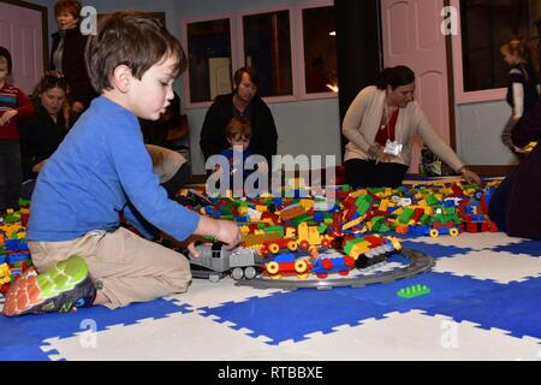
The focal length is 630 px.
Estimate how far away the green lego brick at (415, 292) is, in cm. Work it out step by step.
Edge pixels: (397, 295), (429, 287)
Physical size: about 8.1 cm
Size in the image = sqrt((429 - 397)^2 + (295 - 287)^2) = 33 px
Depth = focal length * physical size / size in the image = 630 * 8.1 / 33 = 154.6 cm
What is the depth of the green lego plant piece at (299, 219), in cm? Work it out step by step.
Edge pixels: (289, 223), (312, 219)
Physical size: about 9.8 cm
Size in the image = sqrt((312 - 289)^2 + (223 - 219)^2) = 23 px
Depth = focal length * physical size / size in the image = 630 * 9.8 / 23 = 268.4 cm
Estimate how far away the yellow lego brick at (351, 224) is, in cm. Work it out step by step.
Edge pixels: (342, 228), (363, 218)
Physical size: about 9.6 cm
Size in the image = sqrt((363 - 342)^2 + (228 - 218)^2) = 23 px
Depth = focal length * physical size / size in the image = 630 * 9.6 / 23 = 263.0 cm
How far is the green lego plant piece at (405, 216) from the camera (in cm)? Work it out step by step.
Edge pixels: (410, 207), (400, 223)
Physical size: about 7.8 cm
Size in the image = sqrt((410 - 400)^2 + (223 - 207)^2) = 19 px
Depth = focal length * physical size / size in the image = 630 * 7.8 / 19 = 258.6 cm
